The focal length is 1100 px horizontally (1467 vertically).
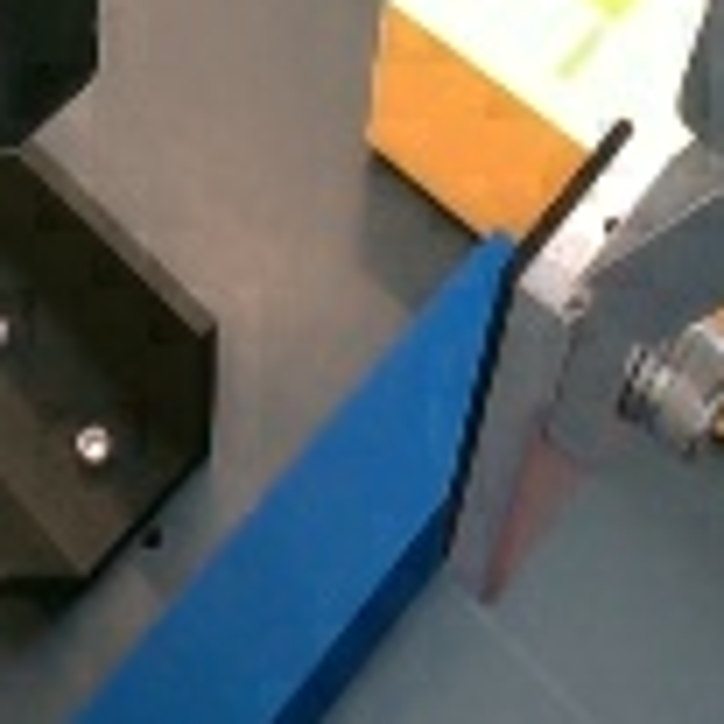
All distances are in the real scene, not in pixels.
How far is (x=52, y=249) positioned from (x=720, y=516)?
0.223 metres

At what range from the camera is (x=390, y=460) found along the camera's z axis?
31.6cm

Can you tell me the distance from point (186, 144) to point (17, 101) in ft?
0.849

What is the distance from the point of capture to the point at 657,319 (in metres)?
0.112

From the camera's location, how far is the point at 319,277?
1.301ft

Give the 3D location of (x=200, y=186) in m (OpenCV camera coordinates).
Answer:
(-0.061, -0.049, 0.412)

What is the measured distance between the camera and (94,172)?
1.344 feet

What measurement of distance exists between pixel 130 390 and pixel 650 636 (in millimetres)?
171

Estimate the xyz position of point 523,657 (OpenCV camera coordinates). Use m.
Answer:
(0.047, 0.066, 0.333)

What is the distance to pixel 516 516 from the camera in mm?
135

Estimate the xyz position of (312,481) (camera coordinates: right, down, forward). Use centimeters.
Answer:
(-1.4, 2.5, 30.9)

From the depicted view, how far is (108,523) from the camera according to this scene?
0.329m

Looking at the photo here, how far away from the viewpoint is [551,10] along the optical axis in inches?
15.45

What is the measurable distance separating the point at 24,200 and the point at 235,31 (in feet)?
0.435

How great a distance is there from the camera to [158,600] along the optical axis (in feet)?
1.067

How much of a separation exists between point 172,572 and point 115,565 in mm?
17

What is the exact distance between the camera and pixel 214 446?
356 millimetres

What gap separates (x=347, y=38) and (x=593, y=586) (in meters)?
0.202
